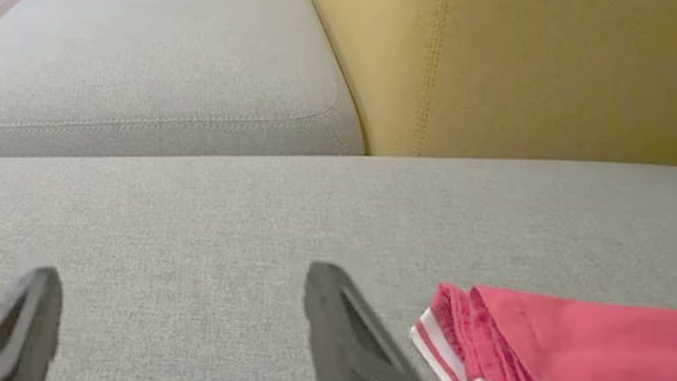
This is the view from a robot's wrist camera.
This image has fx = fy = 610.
- how far away is the surface at (563, 191) from the surface at (402, 250)
A rough figure will do.
- I'd say 16 cm.
- how far away is the surface at (207, 343) from the surface at (540, 202)
A rough figure will do.
- I'd say 26 cm.
- how far away is the surface at (271, 136) from the surface at (391, 43)
A rough figure will do.
- I'd say 15 cm.
